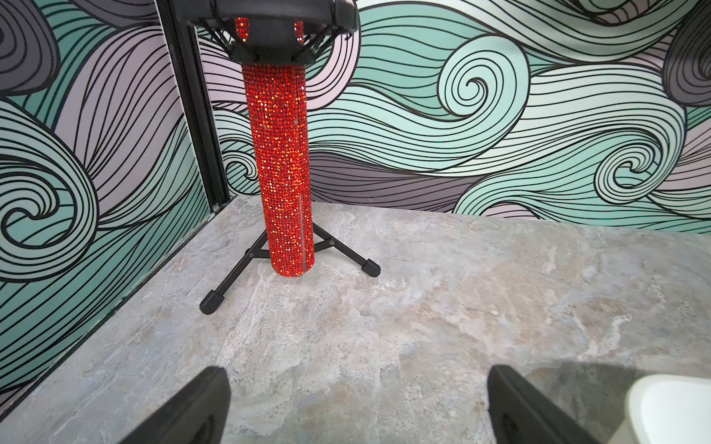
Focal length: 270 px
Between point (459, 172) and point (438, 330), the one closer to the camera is point (438, 330).
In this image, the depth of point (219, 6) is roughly 6 in.
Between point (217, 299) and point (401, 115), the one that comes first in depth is point (217, 299).
